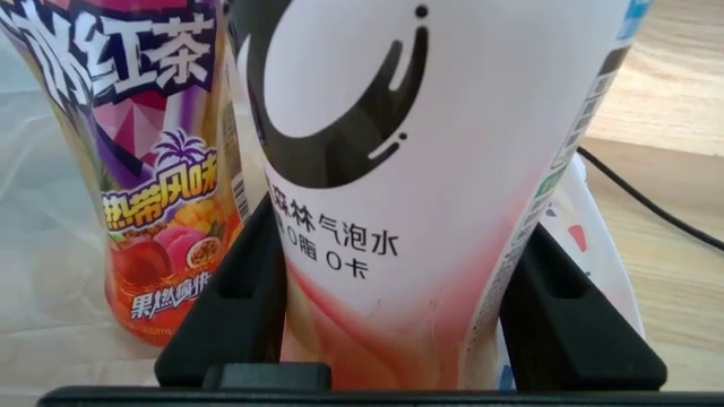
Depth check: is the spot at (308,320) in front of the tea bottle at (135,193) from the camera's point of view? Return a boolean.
True
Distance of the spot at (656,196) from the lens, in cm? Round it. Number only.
31
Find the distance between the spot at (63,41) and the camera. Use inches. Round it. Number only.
4
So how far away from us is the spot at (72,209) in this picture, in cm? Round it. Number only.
18
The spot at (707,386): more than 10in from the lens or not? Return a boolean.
False
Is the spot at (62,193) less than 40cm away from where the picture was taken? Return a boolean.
True
